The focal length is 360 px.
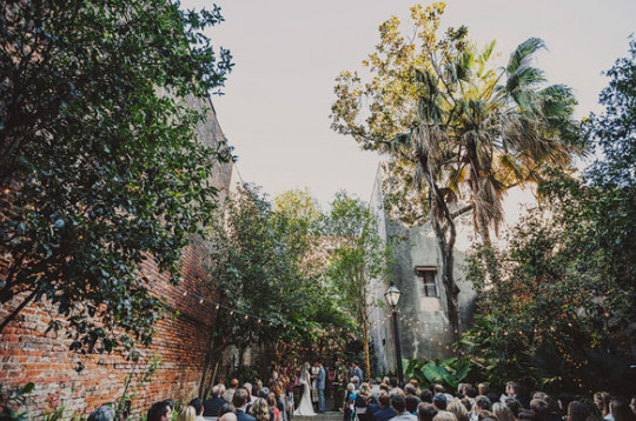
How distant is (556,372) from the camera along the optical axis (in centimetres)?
724

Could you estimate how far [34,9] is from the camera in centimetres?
320

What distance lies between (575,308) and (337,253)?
10.8m

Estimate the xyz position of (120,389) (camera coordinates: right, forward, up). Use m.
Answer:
(-3.61, 6.57, -3.29)

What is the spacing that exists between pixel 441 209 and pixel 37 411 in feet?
37.2

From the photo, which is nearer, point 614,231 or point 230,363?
point 614,231

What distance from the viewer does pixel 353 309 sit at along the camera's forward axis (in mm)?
17901

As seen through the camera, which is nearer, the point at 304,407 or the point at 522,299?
the point at 522,299

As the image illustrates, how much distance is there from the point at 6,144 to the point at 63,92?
1258 mm

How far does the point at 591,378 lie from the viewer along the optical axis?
6.59 metres

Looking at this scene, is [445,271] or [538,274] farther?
[445,271]

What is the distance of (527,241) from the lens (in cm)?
851

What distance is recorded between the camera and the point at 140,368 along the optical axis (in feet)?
24.1

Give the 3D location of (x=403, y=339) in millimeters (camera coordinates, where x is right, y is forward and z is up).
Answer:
(3781, 15946, -5708)

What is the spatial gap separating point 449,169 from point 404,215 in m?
2.68

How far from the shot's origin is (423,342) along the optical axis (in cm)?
1574

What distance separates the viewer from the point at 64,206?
3.15 m

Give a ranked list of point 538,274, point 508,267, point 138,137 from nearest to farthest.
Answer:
point 138,137 < point 538,274 < point 508,267

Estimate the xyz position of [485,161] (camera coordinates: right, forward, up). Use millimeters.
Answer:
(5508, 11798, 1603)

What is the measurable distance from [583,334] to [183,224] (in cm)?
838

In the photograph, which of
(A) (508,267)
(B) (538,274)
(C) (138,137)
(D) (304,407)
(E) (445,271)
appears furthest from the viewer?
(D) (304,407)

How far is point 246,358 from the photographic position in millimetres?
17515

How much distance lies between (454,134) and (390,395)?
917 centimetres
